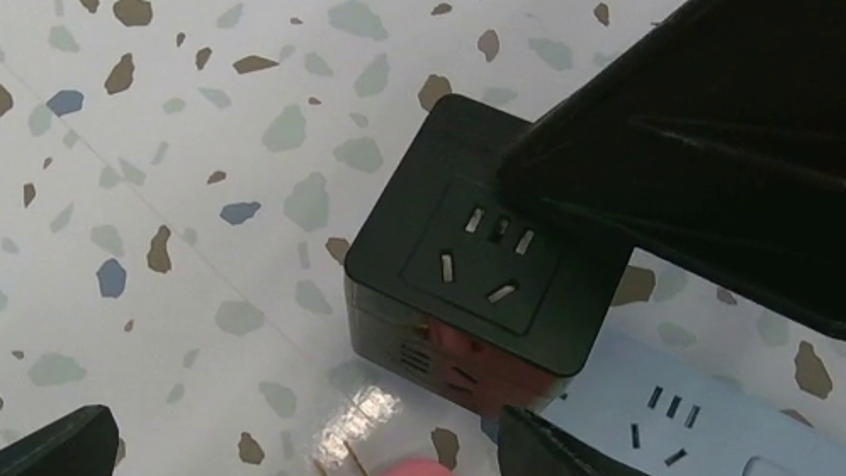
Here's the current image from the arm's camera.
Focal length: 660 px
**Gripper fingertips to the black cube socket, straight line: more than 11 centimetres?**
No.

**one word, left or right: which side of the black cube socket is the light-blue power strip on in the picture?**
Right.

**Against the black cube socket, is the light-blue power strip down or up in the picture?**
Down.

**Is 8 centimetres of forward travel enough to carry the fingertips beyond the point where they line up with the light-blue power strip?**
Yes.

